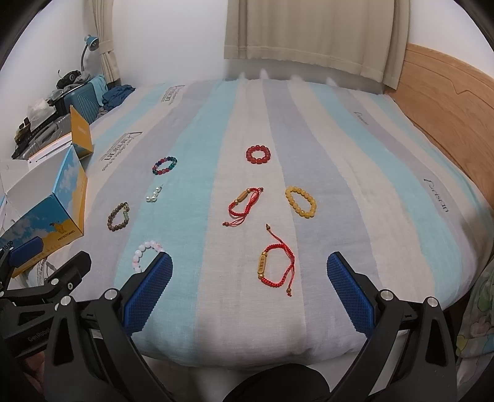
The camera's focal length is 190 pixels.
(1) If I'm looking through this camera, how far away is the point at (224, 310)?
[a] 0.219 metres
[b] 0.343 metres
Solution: [a] 0.219 metres
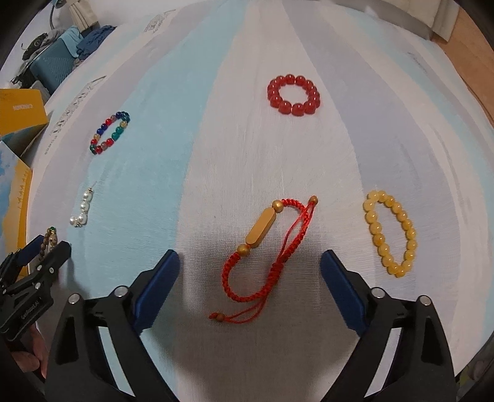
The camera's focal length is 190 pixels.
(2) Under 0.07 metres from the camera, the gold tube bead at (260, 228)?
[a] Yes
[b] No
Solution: [b] No
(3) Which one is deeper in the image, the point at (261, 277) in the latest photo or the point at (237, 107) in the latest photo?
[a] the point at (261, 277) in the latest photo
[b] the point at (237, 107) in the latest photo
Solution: [b] the point at (237, 107) in the latest photo
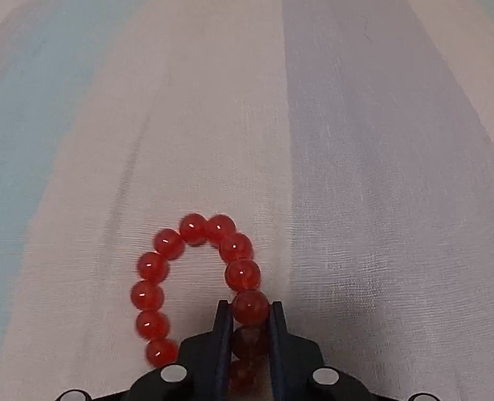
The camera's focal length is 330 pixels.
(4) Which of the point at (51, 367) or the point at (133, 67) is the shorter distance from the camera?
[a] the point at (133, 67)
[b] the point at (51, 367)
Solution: [b] the point at (51, 367)
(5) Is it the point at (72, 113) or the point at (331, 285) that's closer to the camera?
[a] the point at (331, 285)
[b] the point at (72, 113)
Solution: [a] the point at (331, 285)
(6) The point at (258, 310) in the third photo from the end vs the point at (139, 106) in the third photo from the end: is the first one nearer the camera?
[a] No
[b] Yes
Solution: [b] Yes
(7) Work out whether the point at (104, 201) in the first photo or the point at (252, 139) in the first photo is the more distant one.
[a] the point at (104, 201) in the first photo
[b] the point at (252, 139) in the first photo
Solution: [b] the point at (252, 139) in the first photo
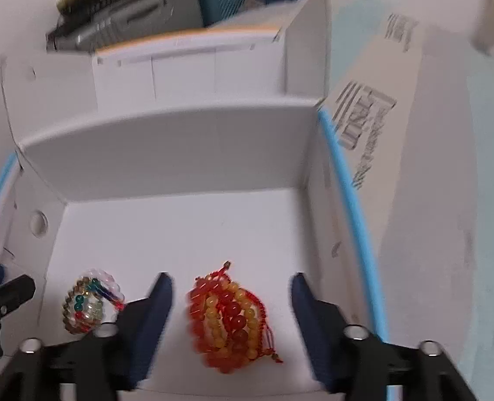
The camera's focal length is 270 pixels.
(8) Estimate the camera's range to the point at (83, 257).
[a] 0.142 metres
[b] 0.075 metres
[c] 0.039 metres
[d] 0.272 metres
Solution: [d] 0.272 metres
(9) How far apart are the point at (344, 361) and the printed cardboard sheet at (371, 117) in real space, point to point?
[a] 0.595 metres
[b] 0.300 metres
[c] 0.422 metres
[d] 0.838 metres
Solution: [c] 0.422 metres
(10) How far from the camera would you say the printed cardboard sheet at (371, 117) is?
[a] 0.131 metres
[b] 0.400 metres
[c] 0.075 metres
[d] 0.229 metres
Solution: [b] 0.400 metres
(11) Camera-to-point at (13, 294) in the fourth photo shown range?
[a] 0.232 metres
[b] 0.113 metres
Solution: [b] 0.113 metres
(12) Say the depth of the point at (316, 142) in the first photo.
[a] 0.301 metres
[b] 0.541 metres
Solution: [b] 0.541 metres
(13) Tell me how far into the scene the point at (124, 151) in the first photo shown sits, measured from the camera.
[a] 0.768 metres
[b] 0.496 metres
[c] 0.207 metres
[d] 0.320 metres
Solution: [b] 0.496 metres
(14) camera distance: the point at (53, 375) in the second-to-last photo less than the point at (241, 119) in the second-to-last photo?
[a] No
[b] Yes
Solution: [b] Yes
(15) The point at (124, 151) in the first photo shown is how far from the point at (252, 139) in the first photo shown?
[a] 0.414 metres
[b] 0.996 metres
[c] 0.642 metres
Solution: [a] 0.414 metres
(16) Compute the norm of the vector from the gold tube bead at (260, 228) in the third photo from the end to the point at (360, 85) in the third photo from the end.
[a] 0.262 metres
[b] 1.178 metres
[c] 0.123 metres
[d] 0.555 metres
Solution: [a] 0.262 metres
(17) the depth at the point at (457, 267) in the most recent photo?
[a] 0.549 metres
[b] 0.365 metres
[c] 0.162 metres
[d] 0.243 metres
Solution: [d] 0.243 metres
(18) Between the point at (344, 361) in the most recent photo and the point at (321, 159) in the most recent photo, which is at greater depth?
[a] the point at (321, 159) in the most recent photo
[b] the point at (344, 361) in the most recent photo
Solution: [a] the point at (321, 159) in the most recent photo
